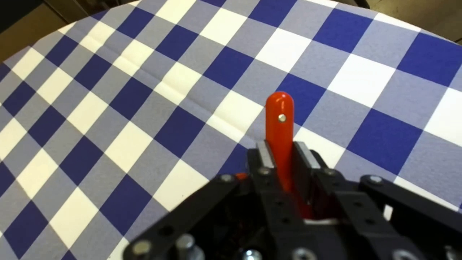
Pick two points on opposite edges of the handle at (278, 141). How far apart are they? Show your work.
Real size ≈ 1.5 cm
Edge pixels: (267, 141), (292, 141)
Size in the image = 292 - 267 = 25 px
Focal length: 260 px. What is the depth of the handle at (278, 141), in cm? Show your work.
Distance = focal length · real size / size in the image = 260 · 1.5 / 25 = 15.6 cm
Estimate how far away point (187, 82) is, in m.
0.292
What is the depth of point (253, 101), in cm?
26.0
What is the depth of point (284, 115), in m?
0.160
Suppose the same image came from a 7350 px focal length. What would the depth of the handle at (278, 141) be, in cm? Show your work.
Distance = focal length · real size / size in the image = 7350 · 1.5 / 25 = 441.0 cm
